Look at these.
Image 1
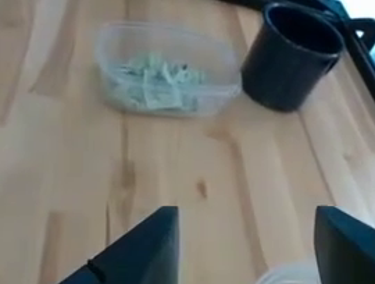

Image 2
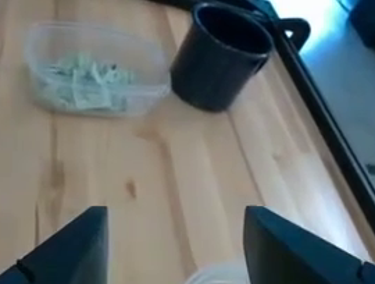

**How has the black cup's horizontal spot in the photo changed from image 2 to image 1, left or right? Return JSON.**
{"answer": "right"}

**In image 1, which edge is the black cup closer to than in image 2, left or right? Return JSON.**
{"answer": "right"}

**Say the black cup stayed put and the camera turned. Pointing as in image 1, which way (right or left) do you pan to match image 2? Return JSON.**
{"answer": "right"}

